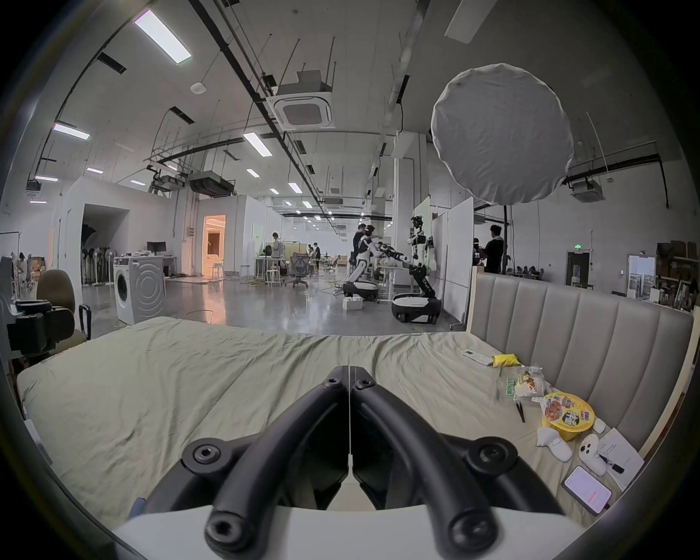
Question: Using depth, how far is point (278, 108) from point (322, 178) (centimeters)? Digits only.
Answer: 566.8

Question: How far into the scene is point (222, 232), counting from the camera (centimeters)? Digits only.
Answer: 667.5

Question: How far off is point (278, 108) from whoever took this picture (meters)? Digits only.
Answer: 2.420

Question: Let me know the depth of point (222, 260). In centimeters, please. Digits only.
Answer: 651.1

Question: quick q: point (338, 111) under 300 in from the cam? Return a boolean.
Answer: true

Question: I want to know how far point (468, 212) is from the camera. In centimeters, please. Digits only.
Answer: 243.7

